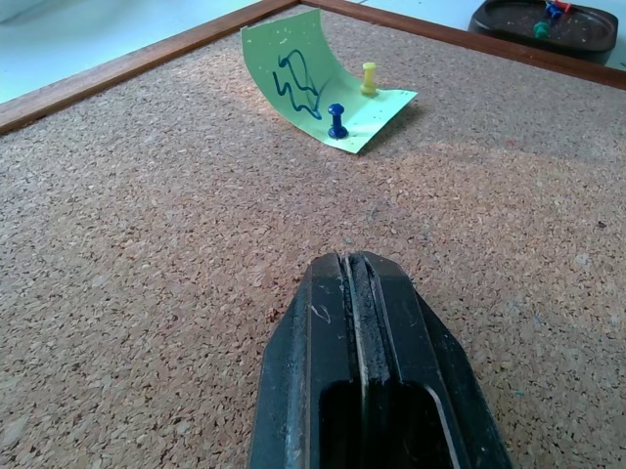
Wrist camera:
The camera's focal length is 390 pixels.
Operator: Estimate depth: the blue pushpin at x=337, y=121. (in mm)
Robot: Approximately 153 millimetres.
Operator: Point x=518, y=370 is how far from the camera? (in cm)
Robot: 9.4 centimetres.
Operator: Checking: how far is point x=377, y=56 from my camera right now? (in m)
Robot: Point x=377, y=56 sits about 0.212 metres away.
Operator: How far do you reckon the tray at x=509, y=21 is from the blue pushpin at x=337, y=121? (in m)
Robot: I'd say 0.189 metres.
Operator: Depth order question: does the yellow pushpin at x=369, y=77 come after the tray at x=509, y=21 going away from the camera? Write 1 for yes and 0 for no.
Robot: 0
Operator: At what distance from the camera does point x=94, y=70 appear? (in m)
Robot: Estimated at 0.185 metres.
